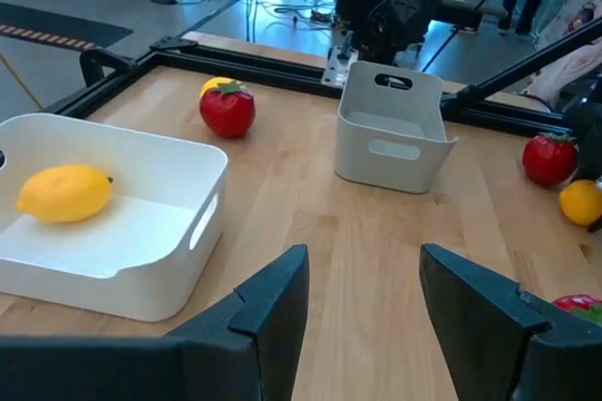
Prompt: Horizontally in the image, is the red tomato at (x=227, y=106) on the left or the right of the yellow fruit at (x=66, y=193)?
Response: Right

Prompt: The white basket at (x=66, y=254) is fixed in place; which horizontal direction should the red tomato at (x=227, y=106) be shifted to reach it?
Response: Left

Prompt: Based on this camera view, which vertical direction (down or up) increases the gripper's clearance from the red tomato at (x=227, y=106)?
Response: Down

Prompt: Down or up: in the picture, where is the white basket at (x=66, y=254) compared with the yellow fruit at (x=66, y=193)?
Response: Down

